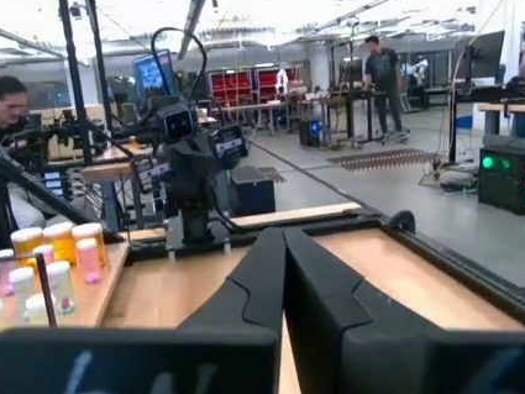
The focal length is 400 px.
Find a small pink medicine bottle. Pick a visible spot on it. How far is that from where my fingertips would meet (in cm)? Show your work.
Where the fingertips would meet: pixel (280, 250), depth ≈ 10.9 cm
Small pink medicine bottle: pixel (87, 246), depth ≈ 57.4 cm
Ahead = object depth - fingertip depth = 57.4 - 10.9 = 46.5 cm
Right of the fingertips ≈ -23.3 cm
Down from the fingertips ≈ 7.4 cm
Total distance = sqrt(ahead^2 + right^2 + down^2) = sqrt(46.5^2 + (-23.3)^2 + 7.4^2) = 52.5 cm
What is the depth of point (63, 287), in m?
0.50
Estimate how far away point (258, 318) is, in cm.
6.2
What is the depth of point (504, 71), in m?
4.58
